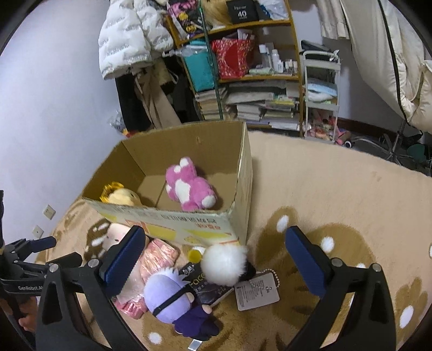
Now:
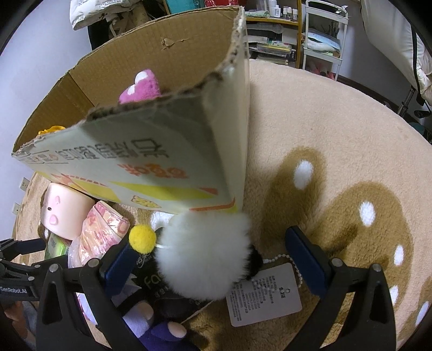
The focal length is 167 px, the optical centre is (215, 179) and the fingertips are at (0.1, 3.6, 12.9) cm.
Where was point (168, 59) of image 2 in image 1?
[200, 150]
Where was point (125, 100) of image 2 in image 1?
[173, 176]
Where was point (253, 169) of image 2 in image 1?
[253, 221]
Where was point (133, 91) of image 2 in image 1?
[179, 171]
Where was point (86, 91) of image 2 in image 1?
[135, 158]
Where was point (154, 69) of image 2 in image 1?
[191, 155]
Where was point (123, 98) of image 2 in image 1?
[171, 173]
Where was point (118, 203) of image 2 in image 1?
[169, 241]
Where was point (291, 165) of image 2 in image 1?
[275, 218]
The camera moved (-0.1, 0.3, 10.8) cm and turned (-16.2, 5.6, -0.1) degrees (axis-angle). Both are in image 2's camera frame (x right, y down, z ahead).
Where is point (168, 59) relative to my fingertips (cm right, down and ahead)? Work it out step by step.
In image 1: (200, 150)
Lens distortion: too large to triangulate
Estimated depth ≈ 13.5 cm
Right of the camera ≈ -4.8 cm
Down from the camera ≈ -12.4 cm
From the fingertips = (right, down, depth) − fingertips = (-4.8, -12.4, 13.5) − (0.1, 3.6, 12.9) = (-4.9, -16.0, 0.6) cm
Between the fingers? no
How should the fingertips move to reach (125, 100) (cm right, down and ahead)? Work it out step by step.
In image 1: (173, 176)
Lens distortion: too large to triangulate
Estimated depth ≈ 14.6 cm
Right of the camera ≈ -9.6 cm
Down from the camera ≈ -8.5 cm
From the fingertips = (right, down, depth) − fingertips = (-9.6, -8.5, 14.6) − (0.1, 3.6, 12.9) = (-9.7, -12.1, 1.7) cm
Between the fingers? no
